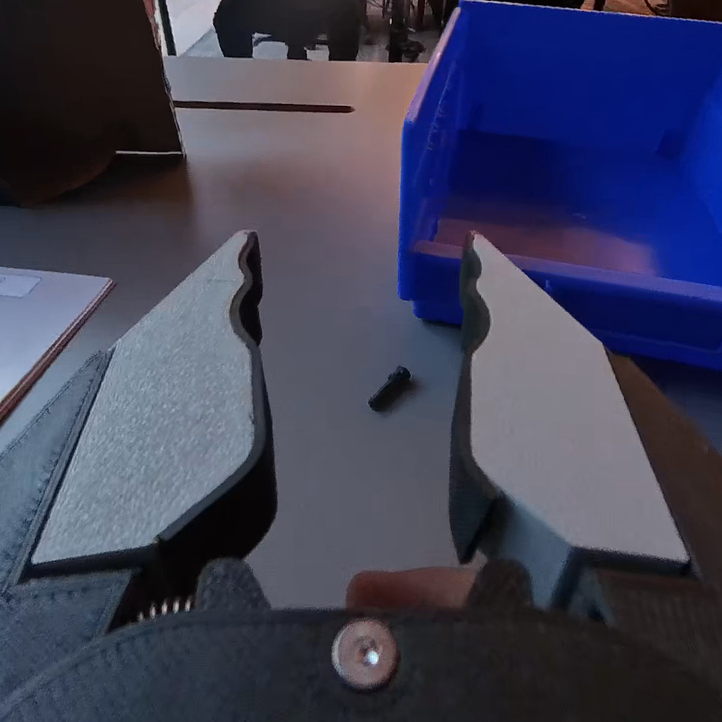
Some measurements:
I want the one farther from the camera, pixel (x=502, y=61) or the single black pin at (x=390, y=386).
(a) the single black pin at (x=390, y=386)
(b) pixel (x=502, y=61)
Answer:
(b)
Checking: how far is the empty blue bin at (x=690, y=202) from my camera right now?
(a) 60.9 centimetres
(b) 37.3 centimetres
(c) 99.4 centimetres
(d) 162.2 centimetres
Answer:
(b)
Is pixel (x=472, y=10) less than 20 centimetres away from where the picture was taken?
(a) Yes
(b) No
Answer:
(b)
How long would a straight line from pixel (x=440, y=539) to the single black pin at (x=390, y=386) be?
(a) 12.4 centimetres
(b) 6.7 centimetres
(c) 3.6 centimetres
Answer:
(b)
